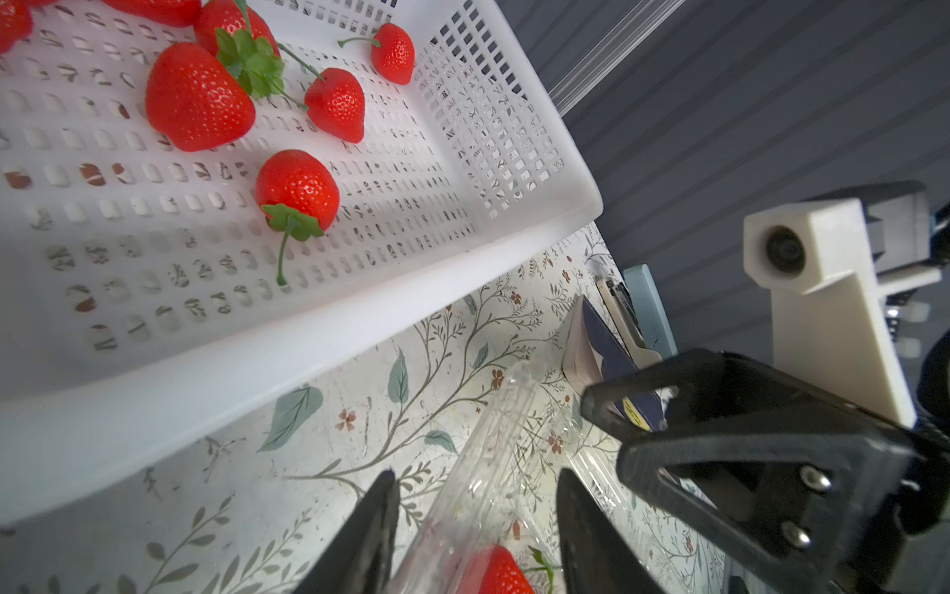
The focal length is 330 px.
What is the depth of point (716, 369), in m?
0.158
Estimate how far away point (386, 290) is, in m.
0.092
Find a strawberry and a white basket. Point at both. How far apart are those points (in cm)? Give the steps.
Strawberry: at (199, 108), depth ≈ 14.5 cm
White basket: at (156, 335), depth ≈ 13.4 cm
Difference across the image ≈ 9.2 cm
Depth difference = 14.5 - 13.4 = 1.1 cm
Straight-line distance = sqrt(difference across the image^2 + depth difference^2) = sqrt(9.2^2 + 1.1^2) = 9.3 cm
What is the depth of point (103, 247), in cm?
13.4
